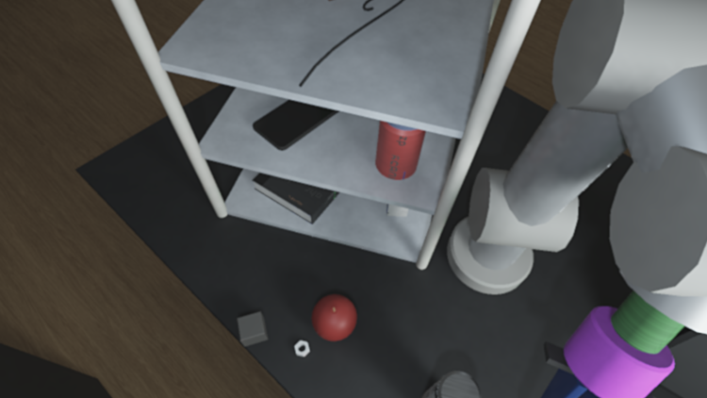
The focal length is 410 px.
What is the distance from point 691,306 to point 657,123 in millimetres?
137

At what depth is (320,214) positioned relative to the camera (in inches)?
29.07

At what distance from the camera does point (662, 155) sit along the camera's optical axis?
0.291 meters

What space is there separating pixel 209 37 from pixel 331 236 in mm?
365

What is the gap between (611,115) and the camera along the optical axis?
0.342 metres

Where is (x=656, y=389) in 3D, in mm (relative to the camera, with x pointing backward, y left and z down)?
(-586, -456, 288)

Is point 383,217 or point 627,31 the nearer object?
point 627,31

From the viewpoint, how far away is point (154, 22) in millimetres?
2264

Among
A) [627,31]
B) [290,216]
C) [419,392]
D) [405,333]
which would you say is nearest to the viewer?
[627,31]

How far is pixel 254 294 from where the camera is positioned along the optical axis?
668mm

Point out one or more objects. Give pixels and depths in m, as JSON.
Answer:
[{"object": "block", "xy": [252, 328], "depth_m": 0.603}]

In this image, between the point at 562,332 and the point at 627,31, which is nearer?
the point at 627,31

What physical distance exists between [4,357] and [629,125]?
46.20 inches

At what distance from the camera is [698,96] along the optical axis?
273 millimetres

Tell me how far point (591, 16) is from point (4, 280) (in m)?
1.829

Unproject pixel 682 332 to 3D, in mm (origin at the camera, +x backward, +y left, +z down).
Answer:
(-507, -428, 174)

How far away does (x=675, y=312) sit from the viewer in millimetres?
291

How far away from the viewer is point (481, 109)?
0.389m
